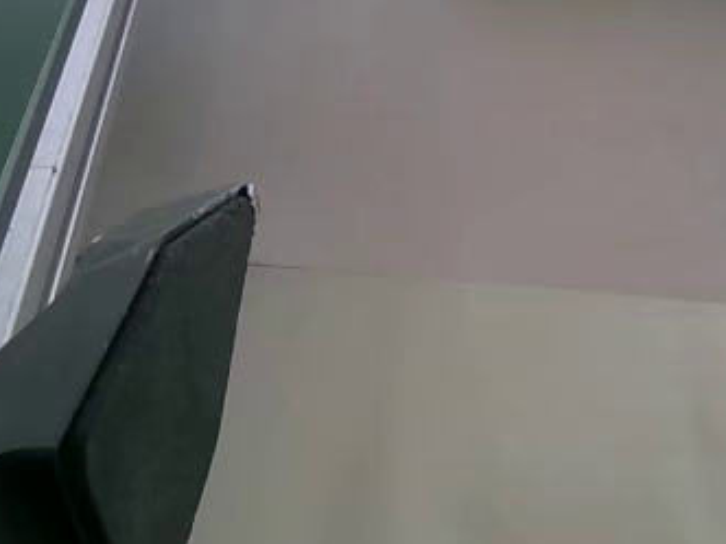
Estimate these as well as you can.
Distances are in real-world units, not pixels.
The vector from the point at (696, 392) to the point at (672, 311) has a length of 2.5 centimetres.
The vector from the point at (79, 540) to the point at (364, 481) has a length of 12.4 centimetres.
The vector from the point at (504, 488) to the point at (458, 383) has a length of 2.8 centimetres.
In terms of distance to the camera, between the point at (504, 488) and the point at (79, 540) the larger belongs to the point at (504, 488).
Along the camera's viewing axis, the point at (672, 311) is 21.5 centimetres out.
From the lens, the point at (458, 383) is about 20.3 centimetres away.
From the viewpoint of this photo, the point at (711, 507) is 17.8 centimetres away.
